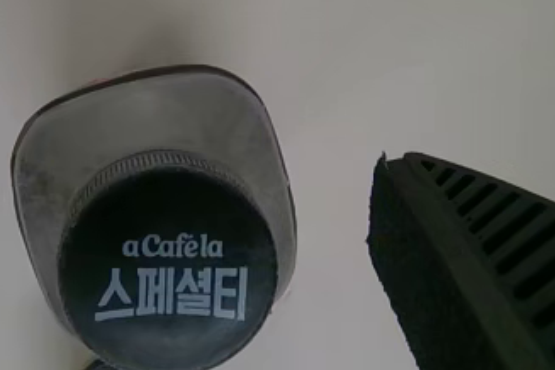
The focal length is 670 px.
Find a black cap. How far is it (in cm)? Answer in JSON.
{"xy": [165, 255], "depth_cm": 11.6}
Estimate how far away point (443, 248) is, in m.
0.088
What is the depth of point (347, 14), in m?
0.280
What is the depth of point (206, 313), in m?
0.118
